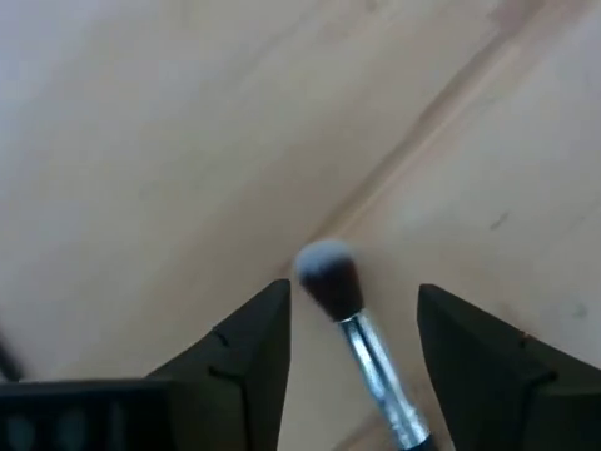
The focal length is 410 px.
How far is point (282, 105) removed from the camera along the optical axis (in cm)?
14.0

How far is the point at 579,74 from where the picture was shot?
0.425 ft

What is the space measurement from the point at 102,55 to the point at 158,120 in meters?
0.031

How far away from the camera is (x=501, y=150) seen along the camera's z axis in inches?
5.20

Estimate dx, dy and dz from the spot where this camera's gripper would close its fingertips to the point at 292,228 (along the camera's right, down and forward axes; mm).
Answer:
(-19, -19, 31)

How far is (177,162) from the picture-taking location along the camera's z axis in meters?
0.144

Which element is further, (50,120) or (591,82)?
(50,120)

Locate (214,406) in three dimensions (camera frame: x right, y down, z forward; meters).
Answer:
(-0.010, 0.022, 0.050)

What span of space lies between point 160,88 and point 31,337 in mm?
101

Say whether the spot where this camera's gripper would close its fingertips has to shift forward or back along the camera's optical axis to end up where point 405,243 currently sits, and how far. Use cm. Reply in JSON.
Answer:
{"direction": "forward", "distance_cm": 2.7}

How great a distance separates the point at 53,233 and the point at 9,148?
1.37 inches

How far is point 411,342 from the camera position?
13.5cm

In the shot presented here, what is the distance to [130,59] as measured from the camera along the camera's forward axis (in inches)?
5.76

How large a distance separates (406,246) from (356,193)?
2.5 cm

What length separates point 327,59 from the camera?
5.46 inches

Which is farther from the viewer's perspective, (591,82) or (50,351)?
(50,351)

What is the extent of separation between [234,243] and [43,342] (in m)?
0.079

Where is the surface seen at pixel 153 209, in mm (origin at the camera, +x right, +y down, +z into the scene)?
(-51, -5, 145)

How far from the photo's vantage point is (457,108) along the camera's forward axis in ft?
0.439

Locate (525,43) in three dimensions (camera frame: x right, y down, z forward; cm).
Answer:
(7.6, -6.1, 13.2)

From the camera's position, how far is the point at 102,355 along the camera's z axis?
147mm

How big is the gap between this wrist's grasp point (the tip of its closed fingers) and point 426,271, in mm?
37

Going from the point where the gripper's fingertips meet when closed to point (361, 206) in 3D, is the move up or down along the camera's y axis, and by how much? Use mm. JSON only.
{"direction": "up", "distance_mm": 27}

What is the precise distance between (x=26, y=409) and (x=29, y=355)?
138 mm
